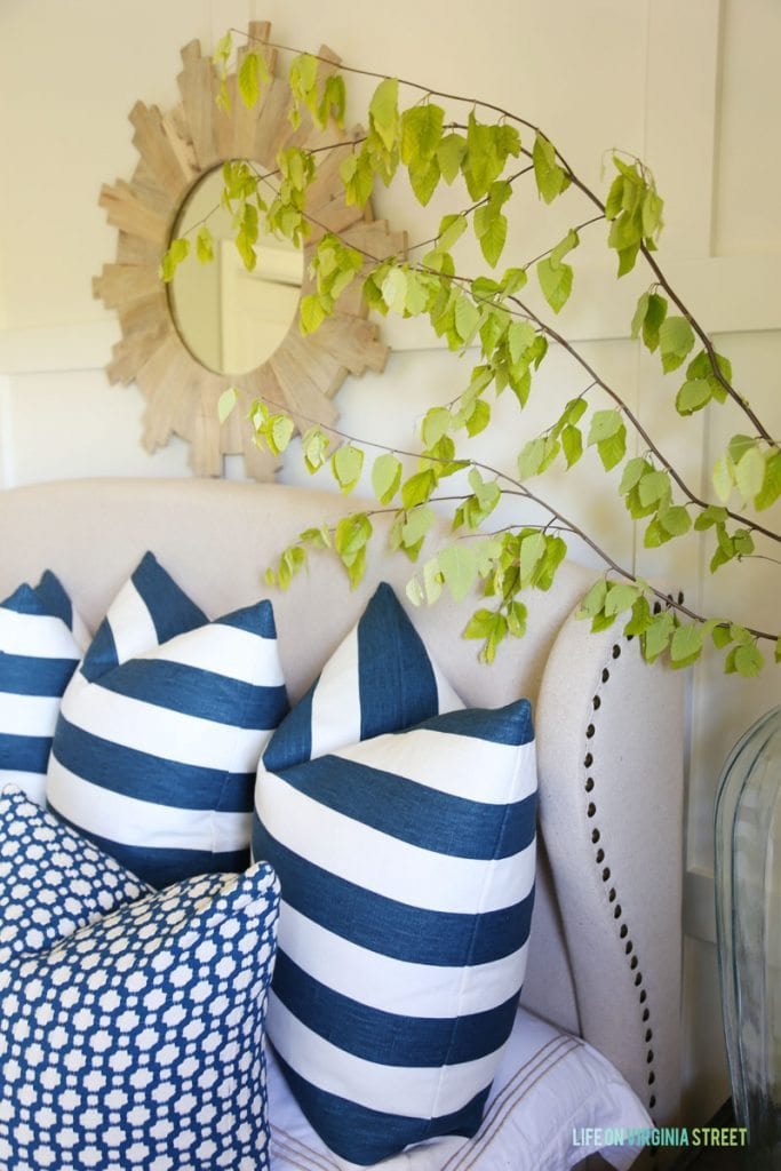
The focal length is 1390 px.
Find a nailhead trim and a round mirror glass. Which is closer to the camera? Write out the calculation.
Nailhead trim: at (612, 889), depth ≈ 155.3 cm
Round mirror glass: at (232, 292), depth ≈ 209.6 cm
Comparison: 155.3 < 209.6
Closer: nailhead trim
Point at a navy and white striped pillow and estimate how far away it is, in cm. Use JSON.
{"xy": [167, 731], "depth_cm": 165.6}
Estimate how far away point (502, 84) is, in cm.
174.9
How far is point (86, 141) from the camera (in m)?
2.359
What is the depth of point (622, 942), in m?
1.570
